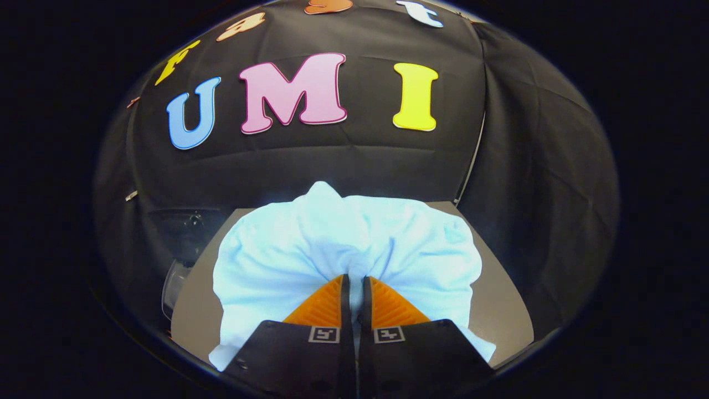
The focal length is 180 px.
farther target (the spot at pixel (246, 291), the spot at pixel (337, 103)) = The spot at pixel (337, 103)
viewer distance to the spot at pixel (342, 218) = 208 millimetres
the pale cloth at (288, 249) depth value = 171 millimetres
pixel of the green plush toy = No green plush toy visible
